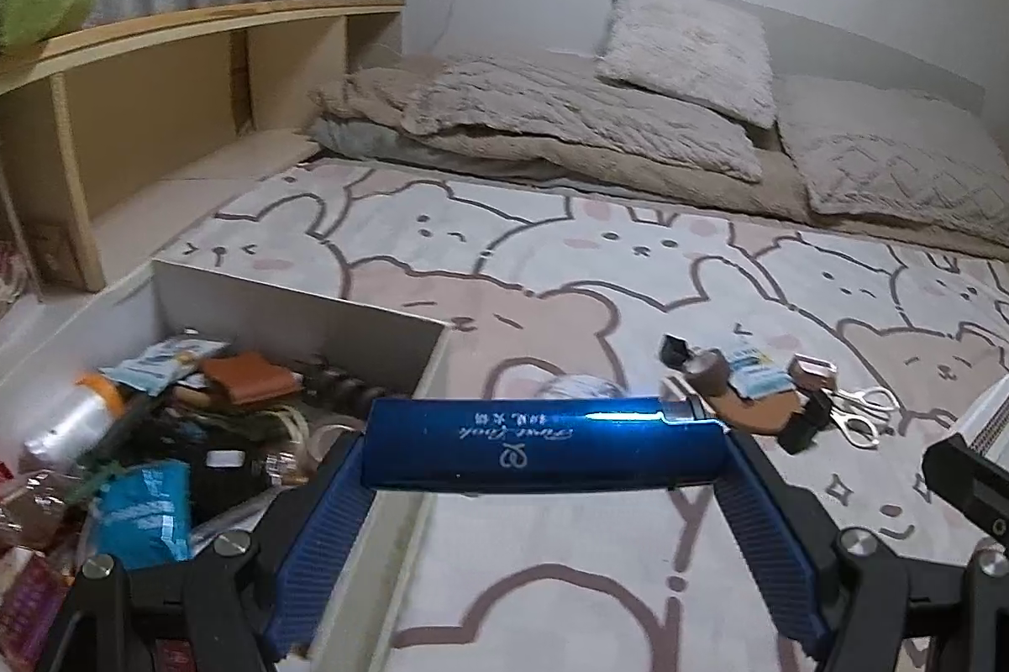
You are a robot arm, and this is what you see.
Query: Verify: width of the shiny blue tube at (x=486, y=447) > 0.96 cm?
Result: Yep
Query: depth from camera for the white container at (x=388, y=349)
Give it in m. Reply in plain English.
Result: Along the camera's viewing axis, the white container at (x=388, y=349) is 0.331 m out.
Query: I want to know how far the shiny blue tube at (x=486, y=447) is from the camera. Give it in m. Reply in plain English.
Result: The camera is separated from the shiny blue tube at (x=486, y=447) by 0.105 m.
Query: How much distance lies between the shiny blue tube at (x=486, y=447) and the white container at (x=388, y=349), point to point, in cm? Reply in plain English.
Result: In the real scene, the shiny blue tube at (x=486, y=447) and the white container at (x=388, y=349) are separated by 24.2 cm, point to point.
